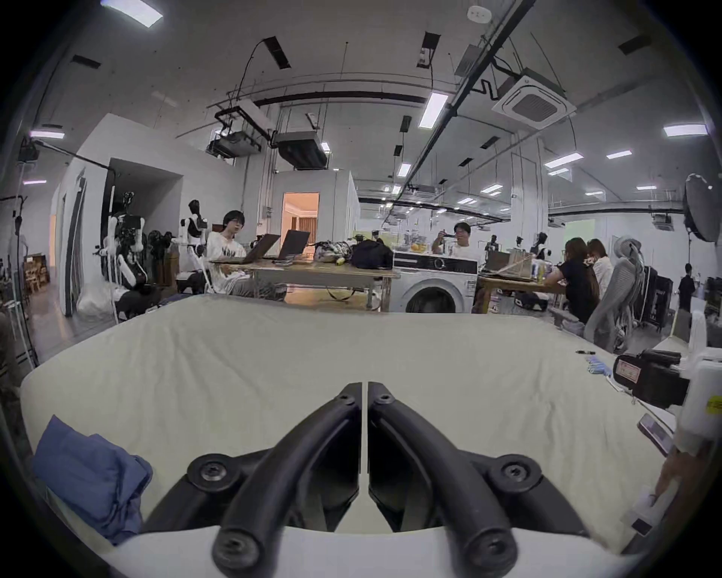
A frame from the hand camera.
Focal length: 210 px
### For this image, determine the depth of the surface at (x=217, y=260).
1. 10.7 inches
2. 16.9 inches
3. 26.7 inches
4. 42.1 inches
4.

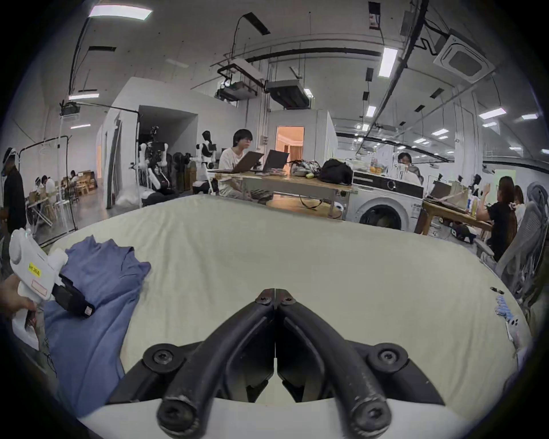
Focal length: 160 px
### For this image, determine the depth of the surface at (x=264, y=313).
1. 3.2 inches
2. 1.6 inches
1.

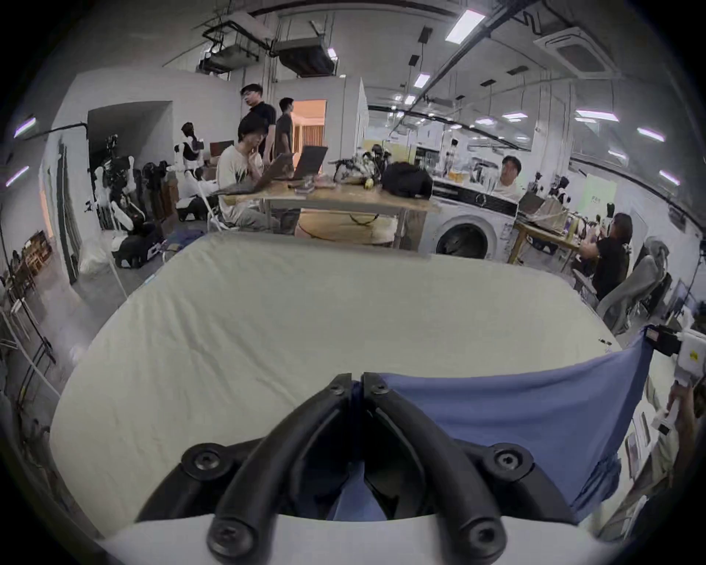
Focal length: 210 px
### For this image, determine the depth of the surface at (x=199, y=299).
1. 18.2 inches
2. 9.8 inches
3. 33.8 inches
1.

